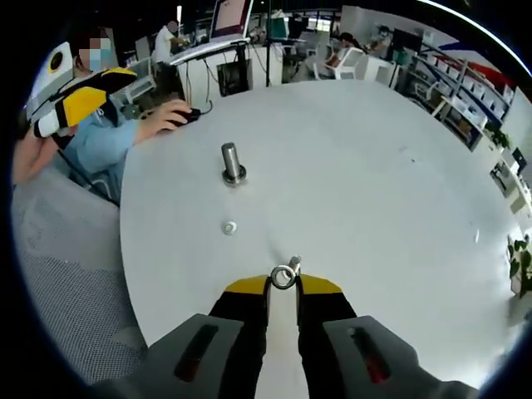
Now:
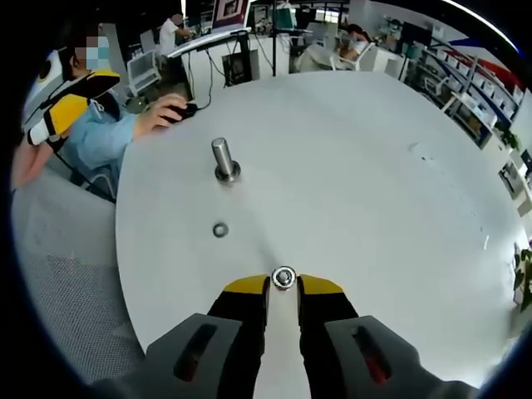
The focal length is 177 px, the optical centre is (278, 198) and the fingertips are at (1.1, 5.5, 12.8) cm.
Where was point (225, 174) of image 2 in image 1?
[232, 176]
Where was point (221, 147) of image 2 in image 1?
[230, 151]
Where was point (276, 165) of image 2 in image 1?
[279, 168]
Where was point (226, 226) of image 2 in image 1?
[234, 225]
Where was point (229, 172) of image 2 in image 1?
[236, 175]
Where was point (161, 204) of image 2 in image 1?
[168, 205]
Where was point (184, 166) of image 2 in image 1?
[190, 169]
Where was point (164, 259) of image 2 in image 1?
[171, 259]
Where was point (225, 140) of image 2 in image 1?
[234, 145]
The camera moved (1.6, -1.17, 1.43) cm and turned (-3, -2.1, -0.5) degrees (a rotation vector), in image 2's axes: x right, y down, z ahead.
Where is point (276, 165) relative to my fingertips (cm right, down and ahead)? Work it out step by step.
In image 1: (279, 168)
Lens distortion: small
With the camera's turn undone = (279, 168) rotated by (3, 2.1, 0.5) degrees = (286, 158)
Disparity in x = 286 − 276 = 10 px
Pixels from centre = 286 − 278 = 8 px
Depth = (focal length × move right − pixels from centre × move ahead) ÷ disparity = (177 × 1.6 − 8 × 1.43) ÷ 10 = (283.2 − 11.44) ÷ 10 = 271.76 ÷ 10 = 27.2 cm
Right of the camera = (x − centre x) × depth ÷ focal length = (276 − 278) × 27.2 ÷ 177 = -0.3 cm
Down from the camera = (y − centre y) × depth ÷ focal length = (165 − 198) × 27.2 ÷ 177 = -5.1 cm
From the fingertips = (right, down, depth) − fingertips = (-0.3, -5.1, 27.2) − (1.1, 5.5, 12.8) = (-1.4, -10.6, 14.4) cm
Between the fingers? no
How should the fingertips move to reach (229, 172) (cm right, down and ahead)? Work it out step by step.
In image 1: (236, 175)
Lens distortion: small
With the camera's turn undone = (236, 175) rotated by (3, 2.1, 0.5) degrees = (243, 165)
Disparity in x = 243 − 229 = 14 px
Pixels from centre = 243 − 278 = -35 px
Depth = (focal length × move right − pixels from centre × move ahead) ÷ disparity = (177 × 1.6 − (-35) × 1.43) ÷ 14 = (283.2 − (-50.05)) ÷ 14 = 333.25 ÷ 14 = 23.8 cm
Right of the camera ≈ -6.8 cm
Down from the camera ≈ -3.6 cm
From the fingertips = (right, down, depth) − fingertips = (-6.8, -3.6, 23.8) − (1.1, 5.5, 12.8) = (-7.9, -9.1, 11.0) cm
Between the fingers? no
